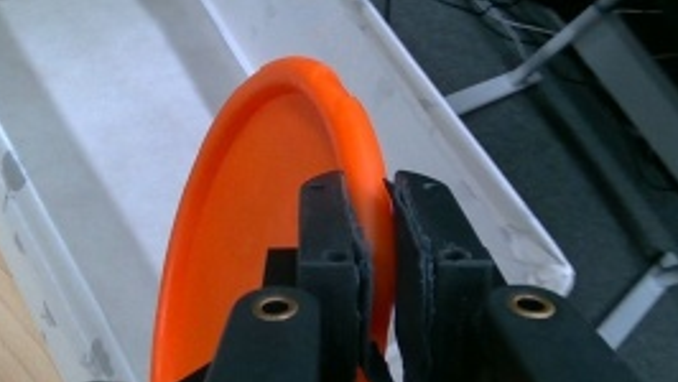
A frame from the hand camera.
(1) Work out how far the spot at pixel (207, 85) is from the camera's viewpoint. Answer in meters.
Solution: 0.533 m
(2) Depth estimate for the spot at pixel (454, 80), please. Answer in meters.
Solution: 1.783 m
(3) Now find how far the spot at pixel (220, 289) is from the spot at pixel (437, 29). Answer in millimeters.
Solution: 1774 mm
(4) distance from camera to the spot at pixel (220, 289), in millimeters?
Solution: 223 mm
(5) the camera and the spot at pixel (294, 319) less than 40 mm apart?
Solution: no
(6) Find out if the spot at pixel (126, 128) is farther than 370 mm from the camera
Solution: yes
